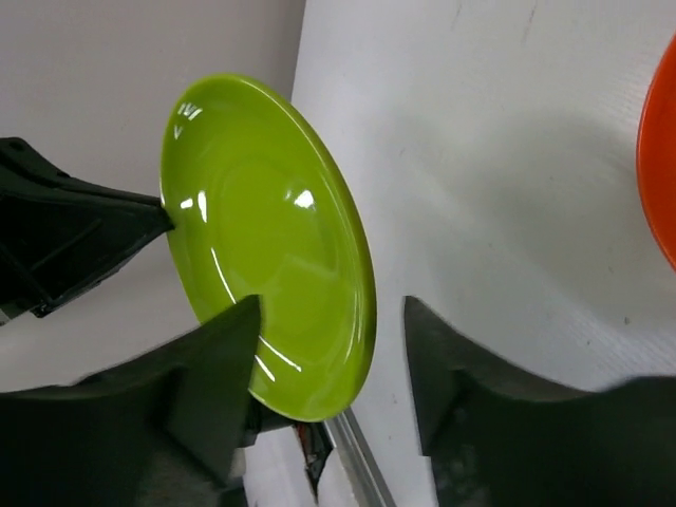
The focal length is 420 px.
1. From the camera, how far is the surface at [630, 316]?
18.0 centimeters
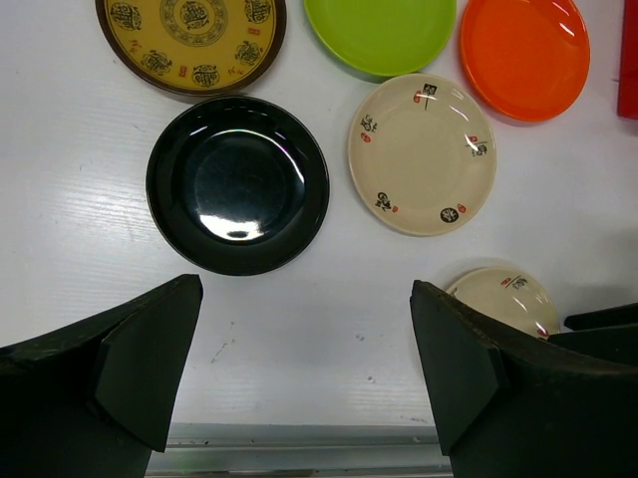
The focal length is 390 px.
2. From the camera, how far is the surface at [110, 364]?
8.7 centimeters
